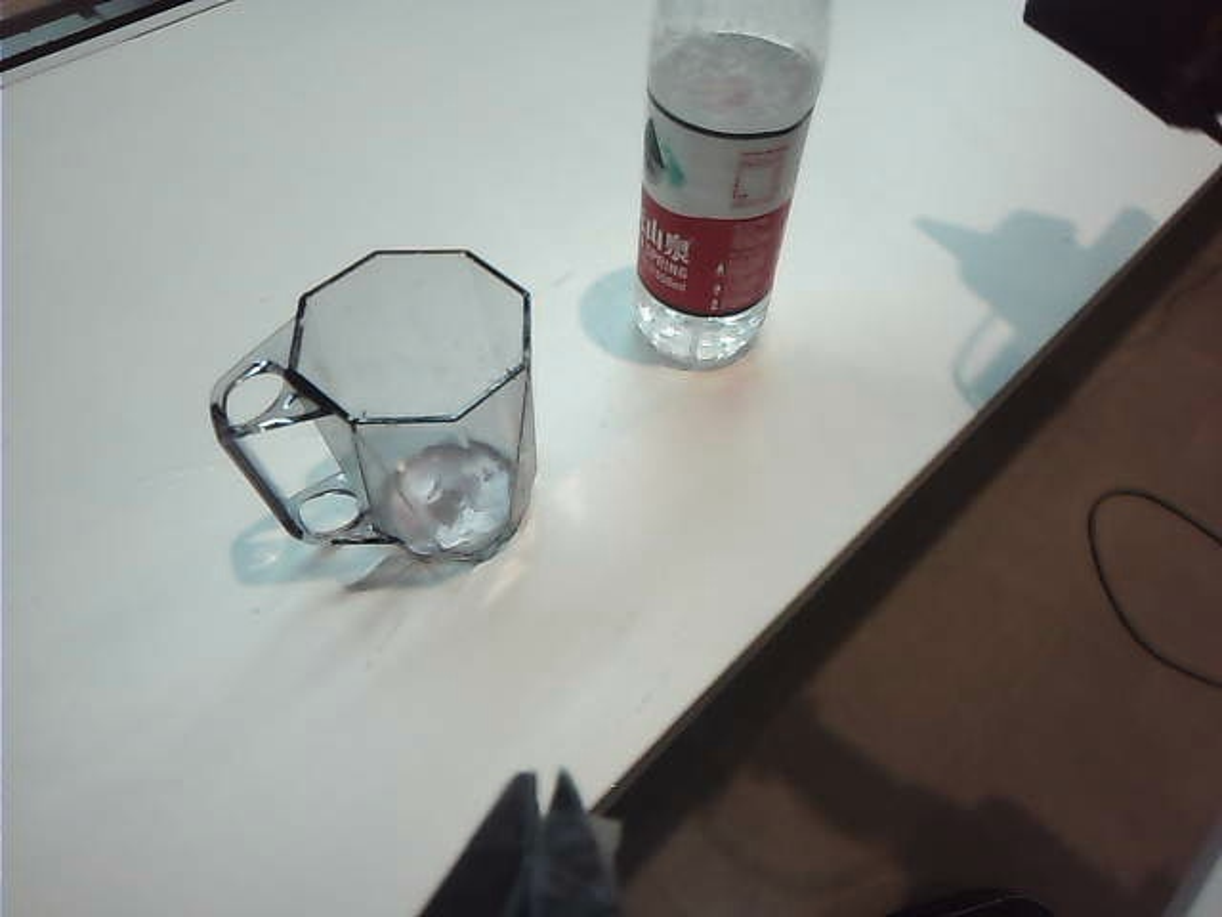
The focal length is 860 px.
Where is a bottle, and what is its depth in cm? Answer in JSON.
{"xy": [736, 65], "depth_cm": 30.5}
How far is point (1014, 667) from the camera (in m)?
1.20
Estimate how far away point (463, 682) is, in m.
0.32
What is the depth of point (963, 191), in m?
0.50
